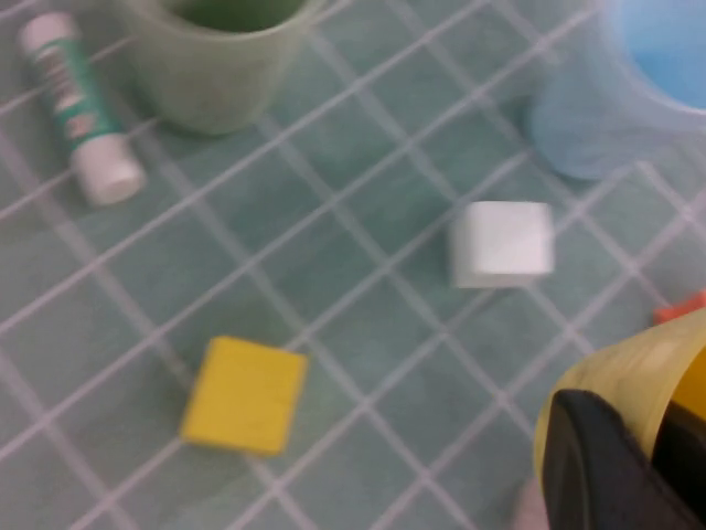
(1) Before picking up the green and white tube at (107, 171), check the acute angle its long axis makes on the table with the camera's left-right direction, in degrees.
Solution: 64 degrees
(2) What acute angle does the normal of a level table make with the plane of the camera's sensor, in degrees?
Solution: 67 degrees
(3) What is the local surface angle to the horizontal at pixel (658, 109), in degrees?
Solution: 79 degrees
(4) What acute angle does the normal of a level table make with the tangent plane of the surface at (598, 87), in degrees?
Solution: 12 degrees
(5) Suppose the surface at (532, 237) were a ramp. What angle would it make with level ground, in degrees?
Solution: 2 degrees
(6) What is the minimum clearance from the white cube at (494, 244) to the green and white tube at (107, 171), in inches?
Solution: 5.4 inches
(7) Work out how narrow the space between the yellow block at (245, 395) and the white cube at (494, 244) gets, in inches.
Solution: 3.3 inches
